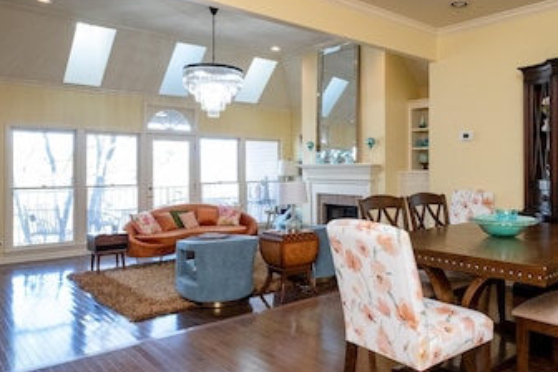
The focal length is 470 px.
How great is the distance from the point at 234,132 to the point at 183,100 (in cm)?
117

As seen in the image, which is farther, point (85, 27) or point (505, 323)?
point (85, 27)

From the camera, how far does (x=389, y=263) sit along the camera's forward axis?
191cm

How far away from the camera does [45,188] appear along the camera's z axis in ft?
25.7

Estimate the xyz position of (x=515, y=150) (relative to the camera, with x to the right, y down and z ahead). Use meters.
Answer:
(2.38, -0.36, 4.45)

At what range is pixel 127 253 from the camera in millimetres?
6534

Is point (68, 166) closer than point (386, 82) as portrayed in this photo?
No

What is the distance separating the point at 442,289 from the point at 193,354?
5.75 ft

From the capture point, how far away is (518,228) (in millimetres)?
2726

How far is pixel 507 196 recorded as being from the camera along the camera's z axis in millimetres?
4539

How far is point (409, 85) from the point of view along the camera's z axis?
6.59m

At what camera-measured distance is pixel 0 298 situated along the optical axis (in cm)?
526

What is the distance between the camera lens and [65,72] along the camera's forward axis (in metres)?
7.74

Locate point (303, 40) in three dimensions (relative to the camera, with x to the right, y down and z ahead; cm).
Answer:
(42, -229, 740)

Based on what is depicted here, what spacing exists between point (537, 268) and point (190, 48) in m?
7.30

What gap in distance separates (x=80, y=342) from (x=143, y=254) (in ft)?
9.25

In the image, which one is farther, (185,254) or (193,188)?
(193,188)

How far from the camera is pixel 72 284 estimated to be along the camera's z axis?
5.78 metres

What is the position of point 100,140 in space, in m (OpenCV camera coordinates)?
(-2.87, -0.76, 8.27)

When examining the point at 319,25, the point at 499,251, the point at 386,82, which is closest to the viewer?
the point at 499,251

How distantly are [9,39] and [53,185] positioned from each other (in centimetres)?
221

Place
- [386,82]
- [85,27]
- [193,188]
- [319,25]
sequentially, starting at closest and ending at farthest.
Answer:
[319,25], [386,82], [85,27], [193,188]

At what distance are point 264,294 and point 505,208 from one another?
2605mm
